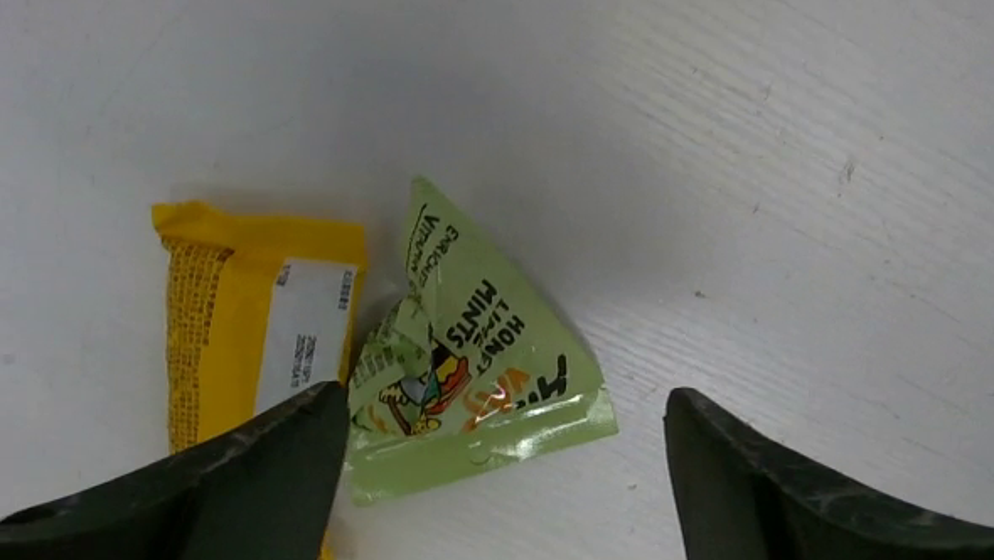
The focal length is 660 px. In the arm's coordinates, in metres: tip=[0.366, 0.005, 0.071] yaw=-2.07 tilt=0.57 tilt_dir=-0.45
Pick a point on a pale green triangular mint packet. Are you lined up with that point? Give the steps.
Pale green triangular mint packet: at (480, 373)
Spot straight below the gripper: (513, 346)
Gap right in the image: about -0.009 m
Gap up in the image: about -0.007 m
Image right, in the arm's axes = (cos(yaw), sin(yaw)) = (cos(-2.07), sin(-2.07)) = (-0.479, -0.878)
Image up, in the arm's axes = (-sin(yaw), cos(yaw)) = (0.878, -0.479)
Move = gap right * image right + gap up * image up = -0.009 * (-0.479, -0.878) + (-0.007) * (0.878, -0.479) = (-0.002, 0.011) m
New position = tip + move = (0.366, 0.005) + (-0.002, 0.011) = (0.364, 0.016) m
Length of the move = sqrt((-0.002)^2 + 0.011^2) = 0.011 m
Lined up (within 0.02 m)? 0.011 < 0.02, so yes
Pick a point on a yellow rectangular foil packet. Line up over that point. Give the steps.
Yellow rectangular foil packet: at (255, 339)
Spot straight below the gripper: (513, 346)
Gap right in the image: about -0.074 m
Gap up in the image: about 0.000 m
Image right, in the arm's axes = (cos(yaw), sin(yaw)) = (cos(-2.07), sin(-2.07)) = (-0.479, -0.878)
Image up, in the arm's axes = (-sin(yaw), cos(yaw)) = (0.878, -0.479)
Move = gap right * image right + gap up * image up = -0.074 * (-0.479, -0.878) + 0.000 * (0.878, -0.479) = (0.035, 0.065) m
New position = tip + move = (0.366, 0.005) + (0.035, 0.065) = (0.401, 0.070) m
Length of the move = sqrt(0.035^2 + 0.065^2) = 0.074 m
Lined up to begin with (within 0.02 m)? 0.074 >= 0.02, so no
